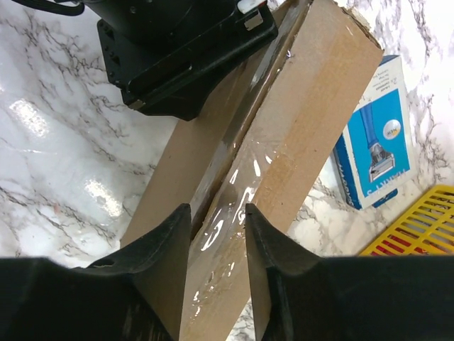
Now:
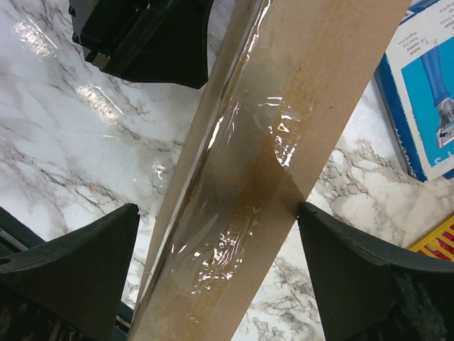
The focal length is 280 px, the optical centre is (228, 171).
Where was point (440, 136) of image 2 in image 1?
[371, 172]
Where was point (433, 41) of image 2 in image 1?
[368, 98]
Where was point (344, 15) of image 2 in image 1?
[335, 88]
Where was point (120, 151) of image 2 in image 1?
[93, 172]
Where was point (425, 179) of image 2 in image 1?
[360, 207]
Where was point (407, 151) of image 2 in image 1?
[347, 184]
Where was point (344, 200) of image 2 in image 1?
[296, 224]
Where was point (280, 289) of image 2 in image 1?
hidden
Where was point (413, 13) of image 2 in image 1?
hidden
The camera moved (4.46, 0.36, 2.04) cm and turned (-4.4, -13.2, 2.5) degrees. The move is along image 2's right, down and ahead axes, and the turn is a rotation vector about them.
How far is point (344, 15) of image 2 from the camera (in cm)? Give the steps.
Same point in image 1: (335, 88)
Lens distortion: small
Without the rotation = (335, 88) rotated by (4.4, 13.2, -2.5) degrees = (417, 44)
Shift in x = 417 - 344 = 73 px
Pixels from centre = 417 - 228 = 189 px
Depth = (focal length * move right - pixels from centre * move ahead) / shift = (280 * 4.46 - 189 * 2.04) / 73 = (1248.8 - 385.56) / 73 = 863.24 / 73 = 11.8 cm
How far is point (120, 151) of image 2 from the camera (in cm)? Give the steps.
Same point in image 1: (93, 172)
Lens distortion: small
Without the rotation = (93, 172) rotated by (4.4, 13.2, -2.5) degrees = (165, 155)
Shift in x = 165 - 120 = 45 px
Pixels from centre = 165 - 228 = -63 px
Depth = (focal length * move right - pixels from centre * move ahead) / shift = (280 * 4.46 - (-63) * 2.04) / 45 = (1248.8 - (-128.52)) / 45 = 1377.32 / 45 = 30.6 cm
